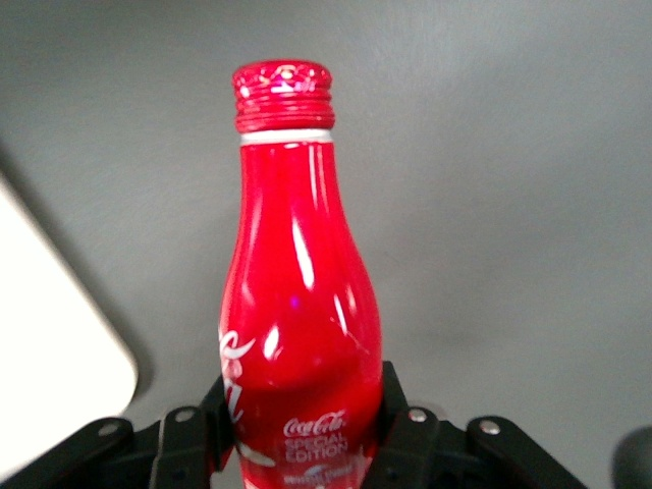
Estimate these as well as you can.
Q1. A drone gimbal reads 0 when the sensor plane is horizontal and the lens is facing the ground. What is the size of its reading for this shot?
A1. 12°

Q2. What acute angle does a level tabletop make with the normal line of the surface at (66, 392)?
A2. 87°

